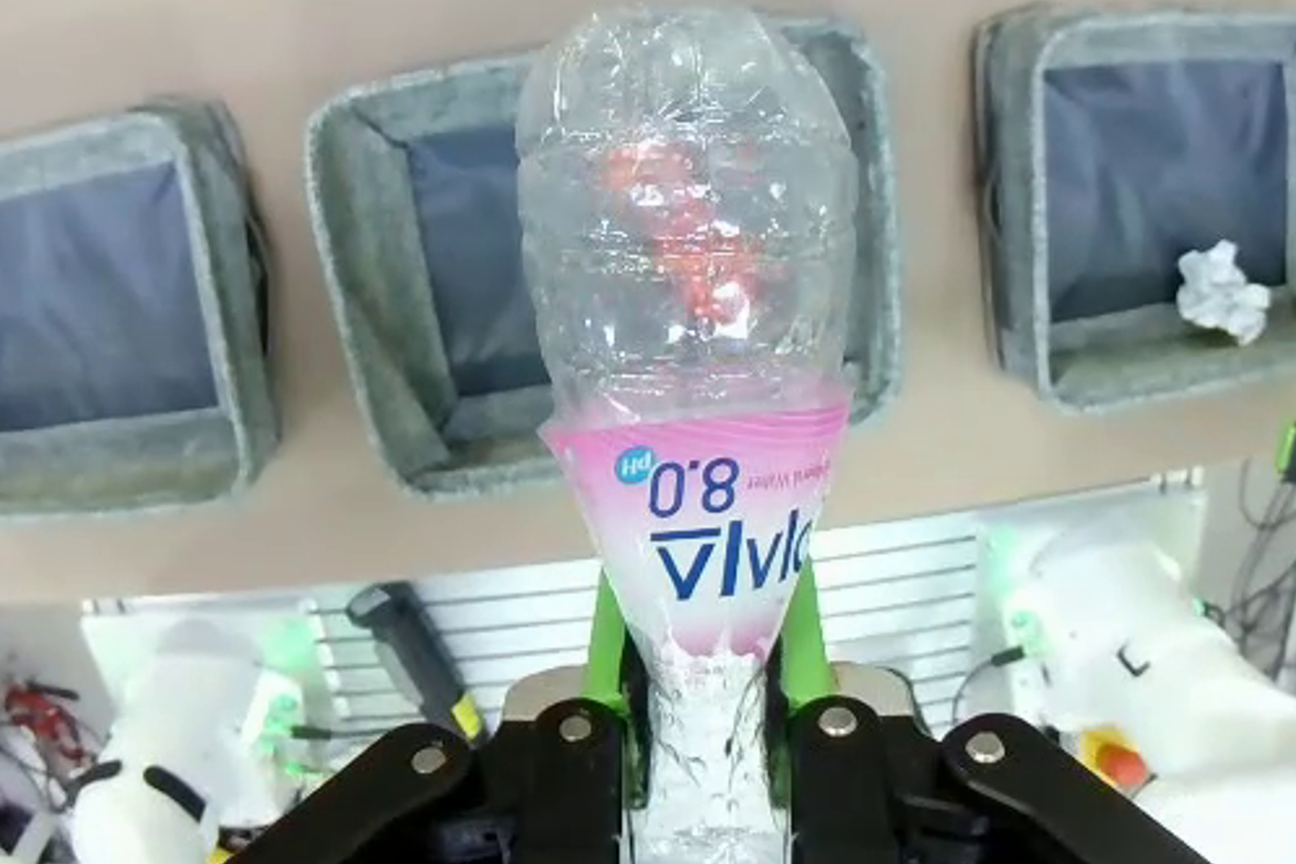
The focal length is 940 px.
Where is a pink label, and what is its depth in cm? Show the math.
Position in the image: (703, 506)
Edges: (696, 420), (721, 647)
Size in pixels = sqrt((721 - 696)^2 + (647 - 420)^2) = 228 px
Actual size ≈ 2.8 cm
Distance from the camera = focal length * actual size / size in pixels = 940 * 2.8 / 228 = 11.5 cm
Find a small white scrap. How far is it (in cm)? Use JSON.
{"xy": [1219, 297], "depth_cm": 53.9}
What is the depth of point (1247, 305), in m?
0.537
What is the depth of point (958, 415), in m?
0.588
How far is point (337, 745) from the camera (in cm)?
78.1
